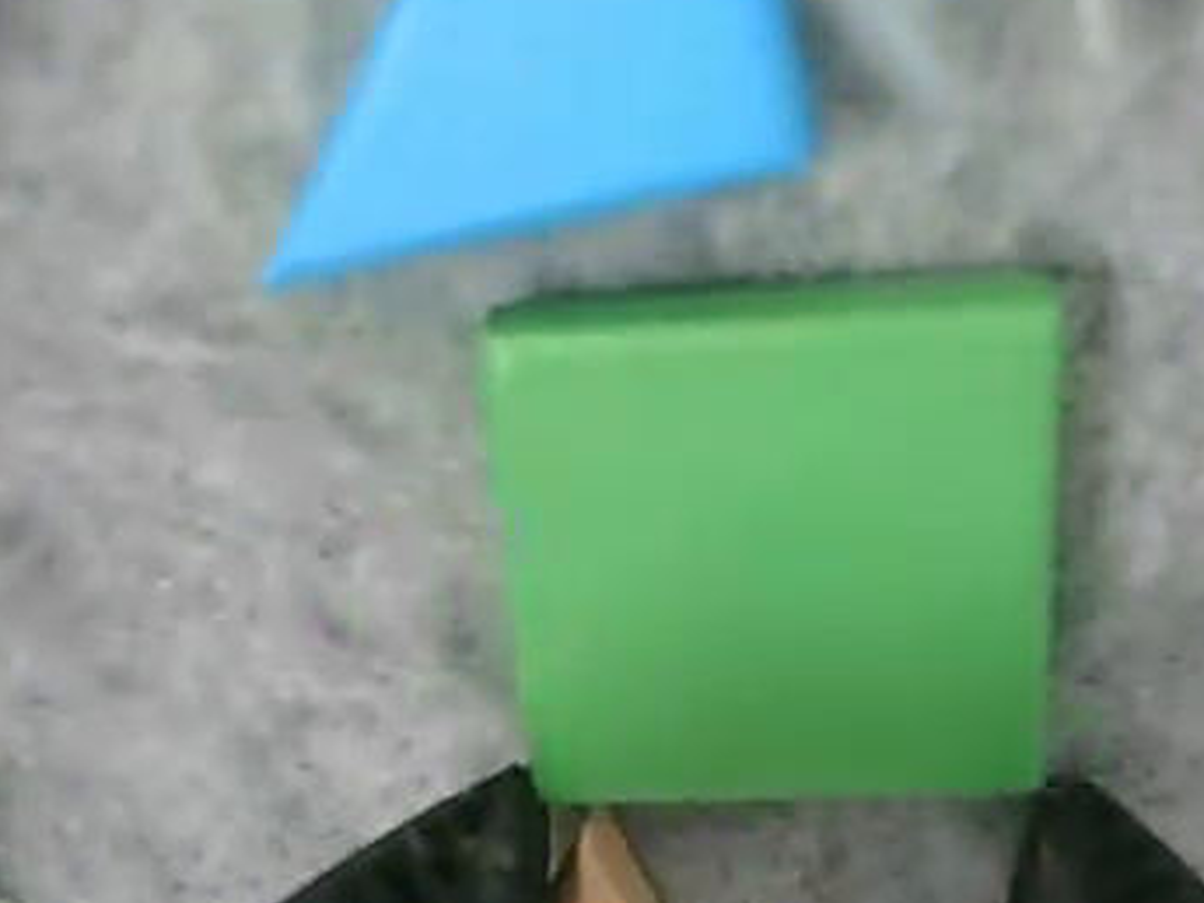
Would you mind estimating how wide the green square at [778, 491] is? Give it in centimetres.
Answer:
I'd estimate 3.5 cm.
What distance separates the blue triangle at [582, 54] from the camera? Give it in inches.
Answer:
Estimated at 3.4 in.
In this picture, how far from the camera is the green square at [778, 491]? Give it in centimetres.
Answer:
About 10.1 cm.
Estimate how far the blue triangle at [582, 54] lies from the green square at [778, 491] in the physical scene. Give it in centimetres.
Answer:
~3.0 cm
